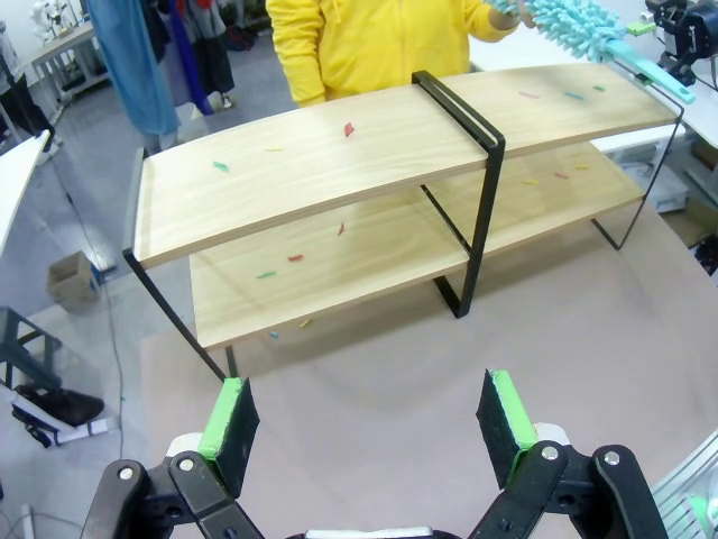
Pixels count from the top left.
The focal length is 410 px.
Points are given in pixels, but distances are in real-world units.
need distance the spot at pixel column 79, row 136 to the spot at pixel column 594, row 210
4.06 m
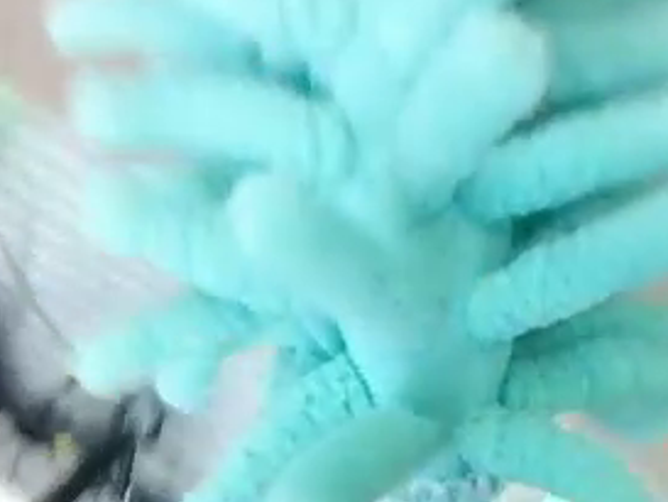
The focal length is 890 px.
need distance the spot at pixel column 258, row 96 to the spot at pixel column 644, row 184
0.04 m
